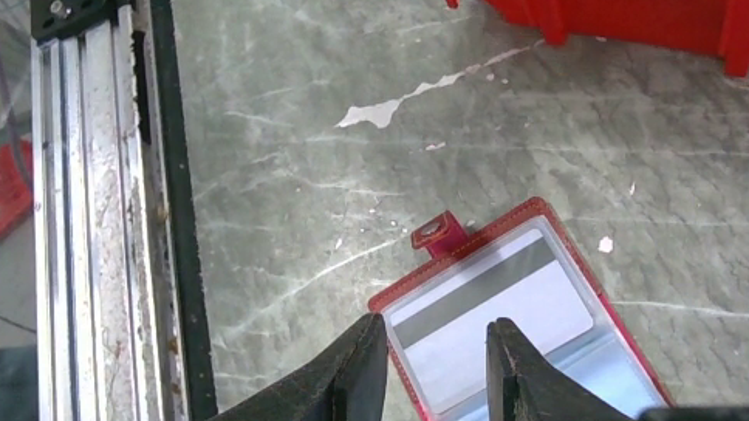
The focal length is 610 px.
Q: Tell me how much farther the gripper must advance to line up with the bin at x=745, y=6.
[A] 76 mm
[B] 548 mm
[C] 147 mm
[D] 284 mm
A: [C] 147 mm
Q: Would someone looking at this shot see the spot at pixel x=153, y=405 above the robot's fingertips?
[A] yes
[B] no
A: [B] no
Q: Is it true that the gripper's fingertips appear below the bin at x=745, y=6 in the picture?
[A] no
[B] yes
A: [B] yes
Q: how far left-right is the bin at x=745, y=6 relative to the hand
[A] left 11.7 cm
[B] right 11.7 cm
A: [B] right 11.7 cm
